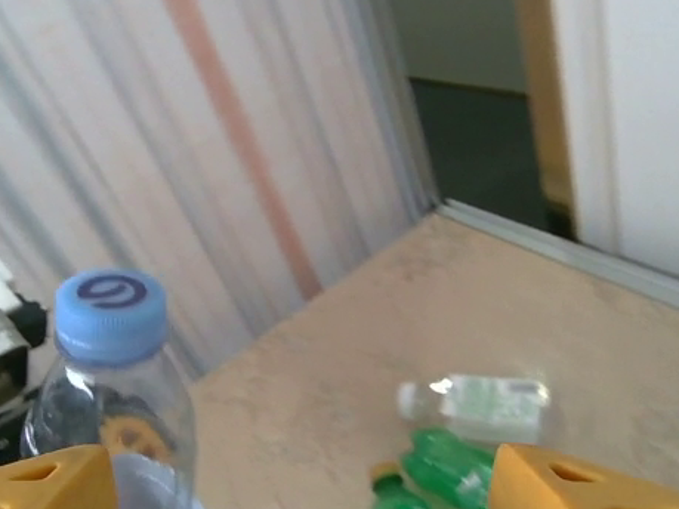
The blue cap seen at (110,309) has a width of 3 centimetres.
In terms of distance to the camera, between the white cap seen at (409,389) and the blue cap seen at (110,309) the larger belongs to the white cap.
